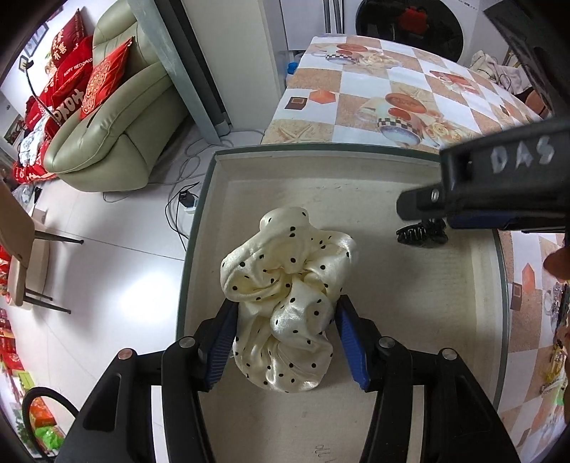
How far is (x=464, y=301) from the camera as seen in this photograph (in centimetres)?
12.2

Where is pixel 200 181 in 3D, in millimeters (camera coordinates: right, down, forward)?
(-390, -278, 899)

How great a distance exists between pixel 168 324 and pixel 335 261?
0.83 metres

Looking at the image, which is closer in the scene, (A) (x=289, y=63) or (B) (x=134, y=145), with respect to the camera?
(B) (x=134, y=145)

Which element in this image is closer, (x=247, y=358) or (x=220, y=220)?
(x=247, y=358)

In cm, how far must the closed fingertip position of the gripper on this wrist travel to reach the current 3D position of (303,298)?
3.6

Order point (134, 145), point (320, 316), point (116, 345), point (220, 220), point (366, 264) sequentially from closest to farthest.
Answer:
point (320, 316), point (366, 264), point (220, 220), point (134, 145), point (116, 345)

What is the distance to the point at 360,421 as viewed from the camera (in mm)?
104

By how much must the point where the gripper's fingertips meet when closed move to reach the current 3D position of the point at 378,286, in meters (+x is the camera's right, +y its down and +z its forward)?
(0.060, -0.007, 0.003)

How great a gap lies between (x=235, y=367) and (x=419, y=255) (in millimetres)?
148

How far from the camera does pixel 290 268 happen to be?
0.10 meters

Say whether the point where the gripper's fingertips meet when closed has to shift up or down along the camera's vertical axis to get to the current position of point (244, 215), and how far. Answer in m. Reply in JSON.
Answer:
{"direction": "up", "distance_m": 0.056}

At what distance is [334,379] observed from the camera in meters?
0.12

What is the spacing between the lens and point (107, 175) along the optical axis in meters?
0.65

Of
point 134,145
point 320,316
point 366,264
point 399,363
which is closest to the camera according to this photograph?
point 399,363

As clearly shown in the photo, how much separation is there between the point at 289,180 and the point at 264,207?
0.03 metres

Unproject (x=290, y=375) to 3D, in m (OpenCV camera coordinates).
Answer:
(0.002, 0.068, 0.100)

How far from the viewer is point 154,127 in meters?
0.66

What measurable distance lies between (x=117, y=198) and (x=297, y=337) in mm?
1334

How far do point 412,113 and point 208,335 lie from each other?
0.918 feet

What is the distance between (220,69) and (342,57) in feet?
2.17

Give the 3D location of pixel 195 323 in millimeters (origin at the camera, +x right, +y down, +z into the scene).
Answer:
(-57, 50, 122)

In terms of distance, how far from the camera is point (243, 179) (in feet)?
0.56

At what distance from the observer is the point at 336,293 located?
104 mm

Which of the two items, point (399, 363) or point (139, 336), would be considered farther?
point (139, 336)

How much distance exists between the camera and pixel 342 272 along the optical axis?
4.04 inches

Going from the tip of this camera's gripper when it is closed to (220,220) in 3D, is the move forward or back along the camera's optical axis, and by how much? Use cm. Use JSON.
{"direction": "forward", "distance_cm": 3.0}
